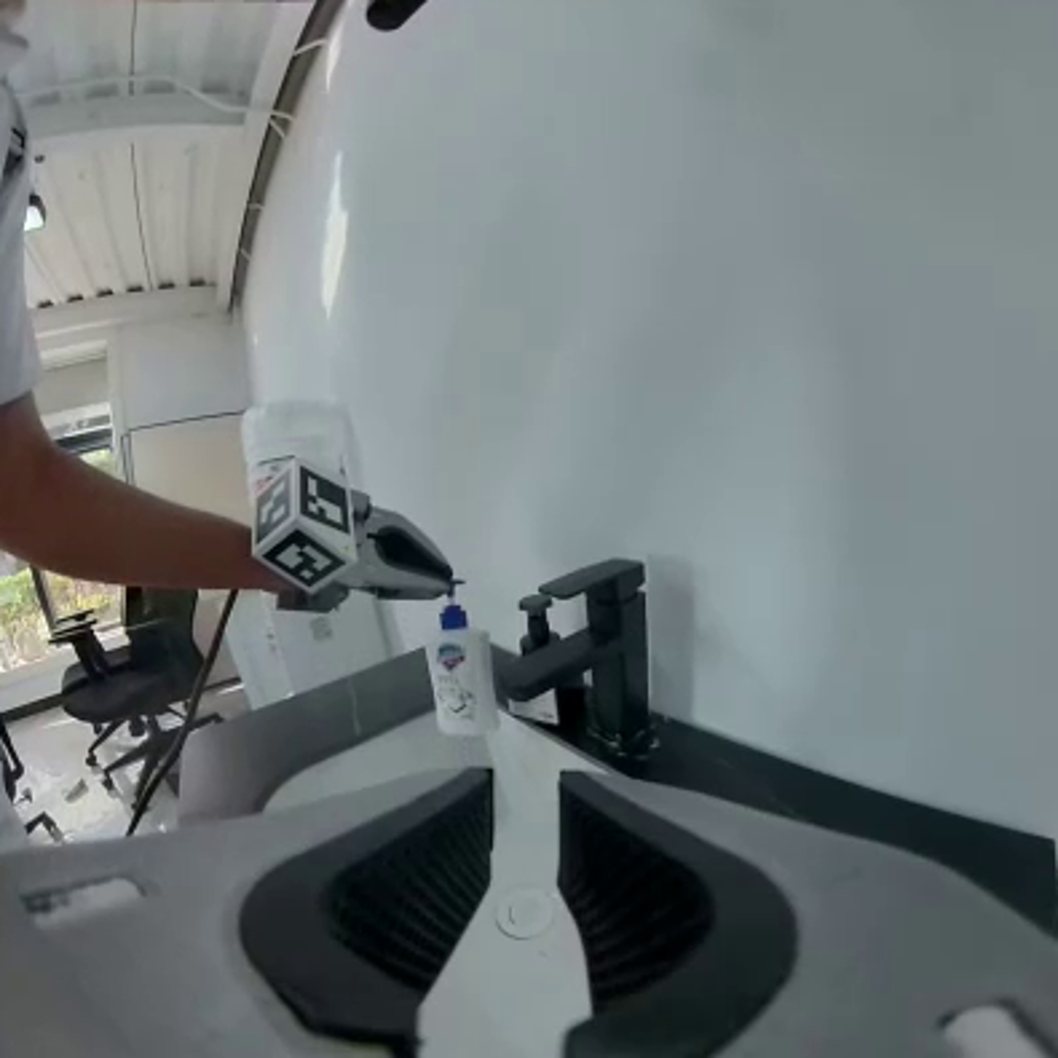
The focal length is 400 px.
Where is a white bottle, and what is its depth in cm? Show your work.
Location: (459, 657)
Edges: (452, 603), (468, 734)
Size in pixels = √((468 - 452)² + (734 - 603)²) = 132 px
Real size ≈ 14.4 cm
Depth = focal length · real size / size in pixels = 400 · 14.4 / 132 = 43.6 cm
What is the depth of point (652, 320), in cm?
32.8
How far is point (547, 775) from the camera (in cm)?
41.4
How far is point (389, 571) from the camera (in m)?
0.39
